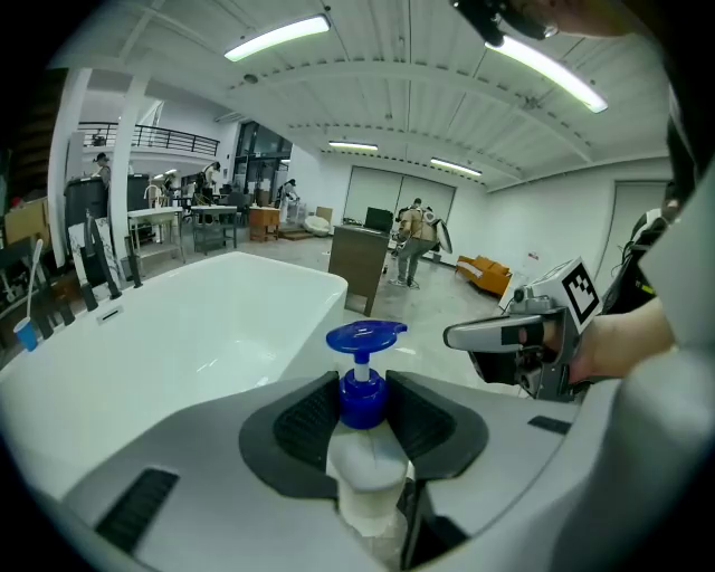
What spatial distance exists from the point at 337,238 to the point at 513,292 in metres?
3.129

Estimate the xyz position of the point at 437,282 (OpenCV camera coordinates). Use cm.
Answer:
(156.8, -16.0, 337.7)

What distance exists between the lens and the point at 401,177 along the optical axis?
15.658 feet

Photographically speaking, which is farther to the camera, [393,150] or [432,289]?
[393,150]

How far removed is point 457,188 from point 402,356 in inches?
224.80

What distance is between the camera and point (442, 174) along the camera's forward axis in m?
4.478

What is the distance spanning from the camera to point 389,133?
9.487 feet

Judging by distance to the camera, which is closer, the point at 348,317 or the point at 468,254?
the point at 348,317

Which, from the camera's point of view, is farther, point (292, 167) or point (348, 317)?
point (292, 167)

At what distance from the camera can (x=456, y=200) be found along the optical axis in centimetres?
466.9

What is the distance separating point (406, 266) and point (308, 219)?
398.4 cm

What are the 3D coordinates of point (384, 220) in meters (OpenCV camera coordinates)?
(0.354, -1.100, 2.563)

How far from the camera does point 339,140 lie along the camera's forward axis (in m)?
3.531

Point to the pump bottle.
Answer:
(365, 385)

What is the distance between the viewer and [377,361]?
1.113 m

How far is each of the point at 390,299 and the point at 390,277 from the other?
2.926 ft

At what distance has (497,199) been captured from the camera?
385.4 centimetres

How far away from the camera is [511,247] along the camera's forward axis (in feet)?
10.316
